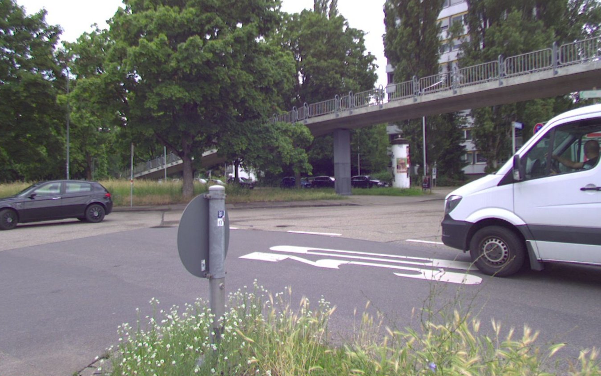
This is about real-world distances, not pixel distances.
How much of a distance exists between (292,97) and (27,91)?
2054cm

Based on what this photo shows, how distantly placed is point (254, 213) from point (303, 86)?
878 inches

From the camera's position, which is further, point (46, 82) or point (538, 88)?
point (46, 82)

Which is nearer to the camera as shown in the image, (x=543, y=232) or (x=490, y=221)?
(x=543, y=232)

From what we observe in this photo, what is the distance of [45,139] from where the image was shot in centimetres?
2227

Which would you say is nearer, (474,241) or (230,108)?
(474,241)

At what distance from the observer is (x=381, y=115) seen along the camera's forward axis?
2683 cm

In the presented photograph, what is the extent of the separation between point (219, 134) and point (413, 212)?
14082 millimetres

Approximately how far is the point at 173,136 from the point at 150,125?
1336 mm

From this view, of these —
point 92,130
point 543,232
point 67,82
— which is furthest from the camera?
point 92,130

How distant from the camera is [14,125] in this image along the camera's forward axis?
70.0 ft

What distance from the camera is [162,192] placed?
2772cm

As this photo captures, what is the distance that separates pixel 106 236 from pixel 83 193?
395 cm

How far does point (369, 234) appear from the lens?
11.0m

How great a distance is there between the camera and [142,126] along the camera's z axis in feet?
68.5

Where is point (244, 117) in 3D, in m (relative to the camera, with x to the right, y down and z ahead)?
(-3.60, -4.34, 27.74)

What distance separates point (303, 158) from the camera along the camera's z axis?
25870 mm

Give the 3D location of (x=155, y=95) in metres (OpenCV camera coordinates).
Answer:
(-6.35, -3.92, 18.83)

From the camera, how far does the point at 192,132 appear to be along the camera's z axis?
2159 centimetres

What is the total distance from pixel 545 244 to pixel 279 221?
9211 mm

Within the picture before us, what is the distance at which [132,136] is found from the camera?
24.9 metres

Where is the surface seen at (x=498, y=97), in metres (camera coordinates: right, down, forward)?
(9.56, -4.30, 22.18)

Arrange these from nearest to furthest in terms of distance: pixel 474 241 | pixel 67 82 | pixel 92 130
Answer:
pixel 474 241 → pixel 67 82 → pixel 92 130
